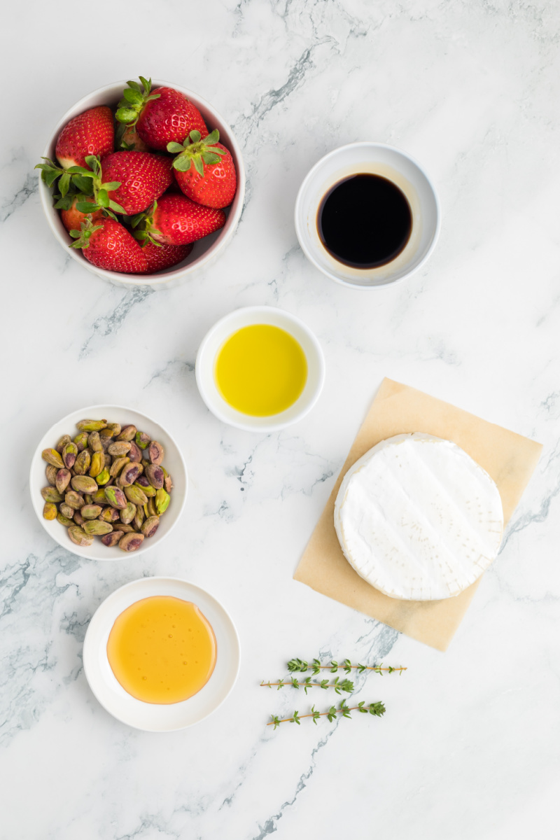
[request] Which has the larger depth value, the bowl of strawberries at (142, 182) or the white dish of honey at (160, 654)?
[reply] It would be the white dish of honey.
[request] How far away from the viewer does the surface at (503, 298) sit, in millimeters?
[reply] Around 545 millimeters.
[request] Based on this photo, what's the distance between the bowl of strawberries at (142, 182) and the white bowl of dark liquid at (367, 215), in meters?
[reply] About 0.155 meters apart.
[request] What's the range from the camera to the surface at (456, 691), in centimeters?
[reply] It's roughly 55.2 centimeters from the lens.
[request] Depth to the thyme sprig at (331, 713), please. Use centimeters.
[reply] Close to 53.9 centimeters.
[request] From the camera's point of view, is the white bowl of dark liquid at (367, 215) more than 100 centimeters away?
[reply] No
